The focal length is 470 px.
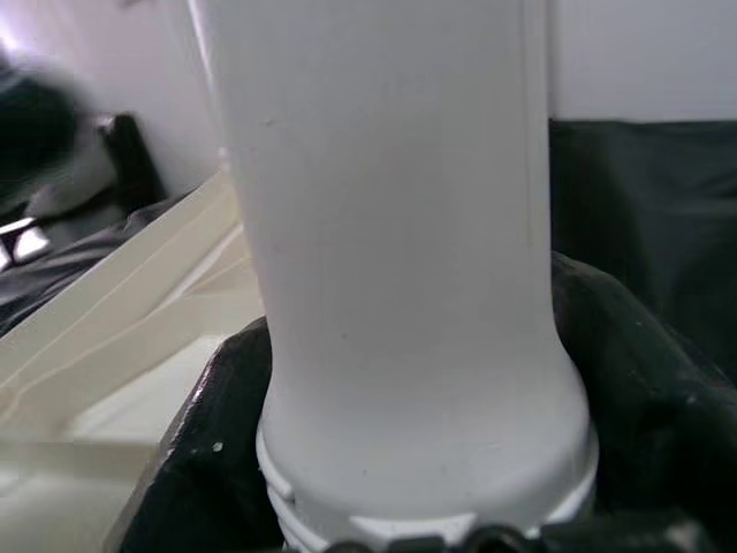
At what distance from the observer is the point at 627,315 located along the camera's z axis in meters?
0.064

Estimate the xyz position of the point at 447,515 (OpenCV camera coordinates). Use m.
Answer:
(0.009, 0.029, 0.056)

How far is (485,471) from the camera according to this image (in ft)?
0.186

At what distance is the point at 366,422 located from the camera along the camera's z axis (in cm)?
5.7

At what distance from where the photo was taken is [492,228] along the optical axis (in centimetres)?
5.5

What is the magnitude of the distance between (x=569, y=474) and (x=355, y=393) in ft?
0.095

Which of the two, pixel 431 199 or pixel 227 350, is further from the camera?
pixel 227 350

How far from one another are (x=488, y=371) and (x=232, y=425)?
33 millimetres

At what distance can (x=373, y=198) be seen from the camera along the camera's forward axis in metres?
0.053

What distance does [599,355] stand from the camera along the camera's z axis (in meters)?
0.062

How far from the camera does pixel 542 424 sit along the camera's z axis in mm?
58

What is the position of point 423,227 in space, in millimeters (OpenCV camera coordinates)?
(6, -5, 54)

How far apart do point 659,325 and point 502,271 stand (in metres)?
0.026

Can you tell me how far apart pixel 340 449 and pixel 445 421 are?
13mm

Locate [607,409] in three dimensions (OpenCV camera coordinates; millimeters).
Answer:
(30, 18, 59)

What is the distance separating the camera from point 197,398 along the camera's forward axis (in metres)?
0.066

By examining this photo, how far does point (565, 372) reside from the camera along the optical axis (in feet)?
0.201
